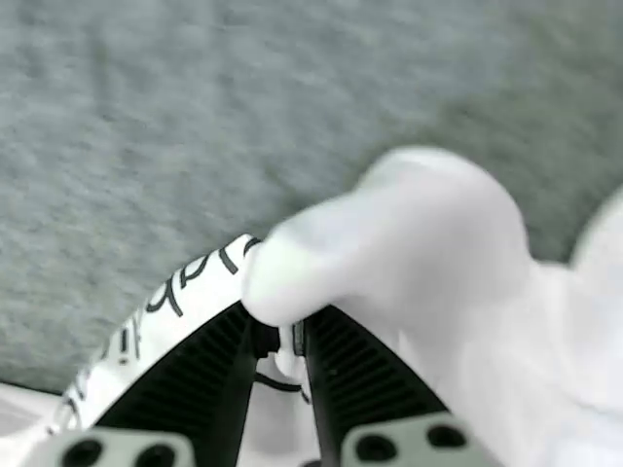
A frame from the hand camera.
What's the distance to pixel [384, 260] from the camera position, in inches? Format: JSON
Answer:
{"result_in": 4.7}
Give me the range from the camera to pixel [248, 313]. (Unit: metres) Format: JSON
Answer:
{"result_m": 0.118}
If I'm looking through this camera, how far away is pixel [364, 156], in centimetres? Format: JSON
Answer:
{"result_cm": 13.5}
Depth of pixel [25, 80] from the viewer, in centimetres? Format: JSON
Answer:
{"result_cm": 12.5}
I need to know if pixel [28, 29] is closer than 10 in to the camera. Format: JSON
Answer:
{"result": true}
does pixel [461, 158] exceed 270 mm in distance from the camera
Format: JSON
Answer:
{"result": false}
